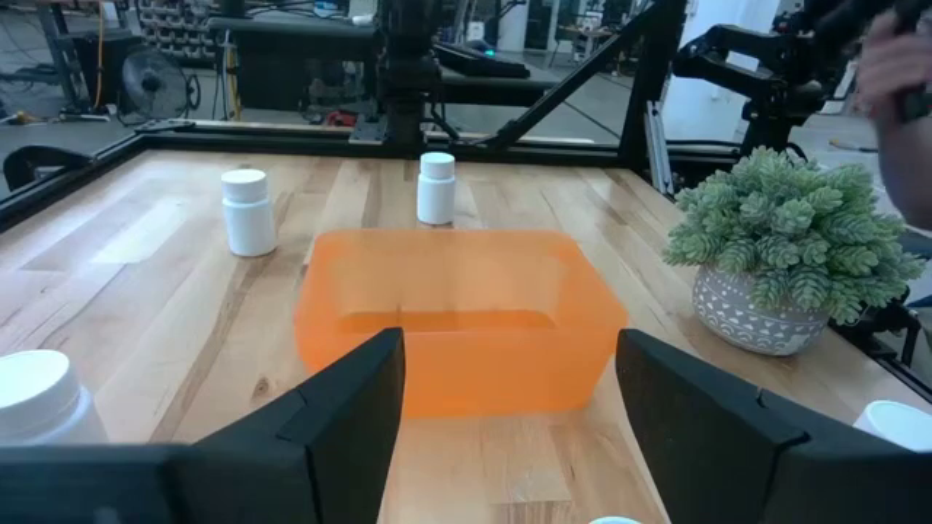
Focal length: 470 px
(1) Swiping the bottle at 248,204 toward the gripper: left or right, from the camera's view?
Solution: Right.
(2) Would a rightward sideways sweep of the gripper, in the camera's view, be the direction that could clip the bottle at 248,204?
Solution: No.
